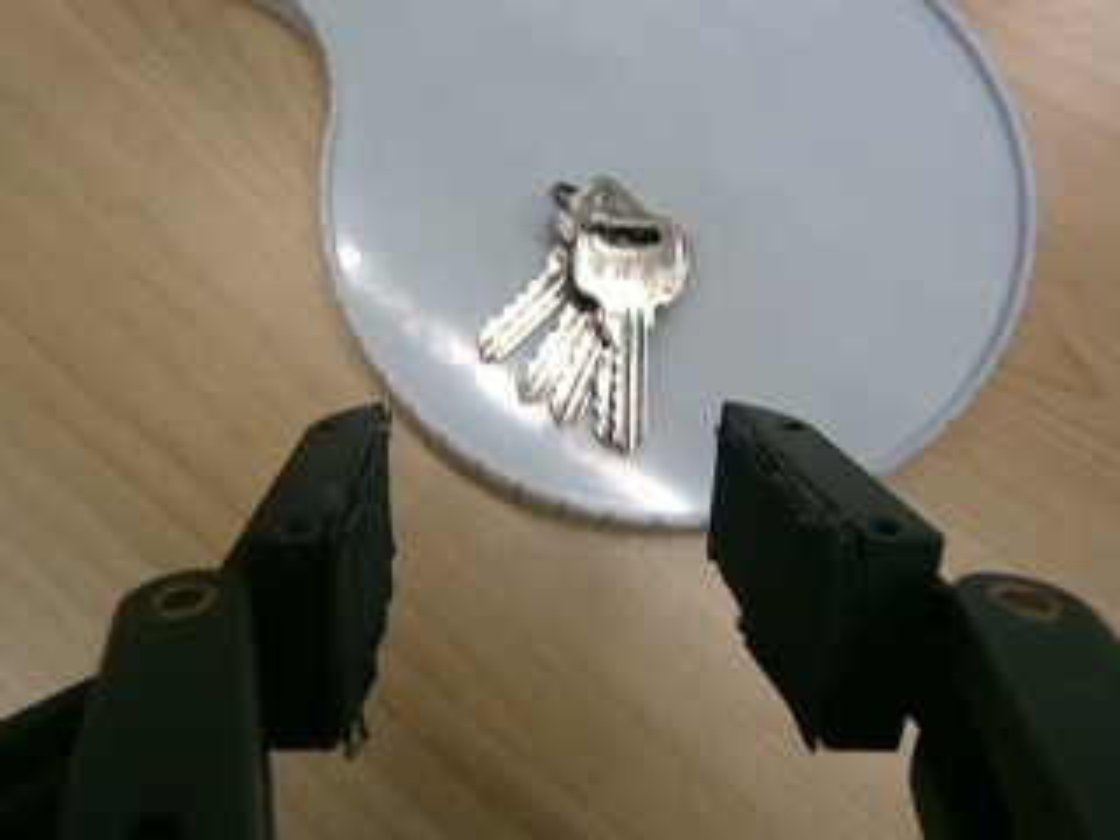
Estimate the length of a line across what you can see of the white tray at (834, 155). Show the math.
Real size ≈ 16.2 cm
Edges: (330, 264), (1030, 264)
Apparent size = 1030 - 330 = 700 px
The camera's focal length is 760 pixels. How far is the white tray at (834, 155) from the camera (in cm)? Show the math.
Depth = focal length · real size / apparent size = 760 · 16.2 / 700 = 17.6 cm
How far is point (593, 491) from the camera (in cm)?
16.5
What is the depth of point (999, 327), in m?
0.17
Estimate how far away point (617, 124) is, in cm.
18.6
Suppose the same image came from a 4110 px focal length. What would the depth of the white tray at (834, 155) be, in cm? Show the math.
Depth = focal length · real size / apparent size = 4110 · 16.2 / 700 = 95.1 cm
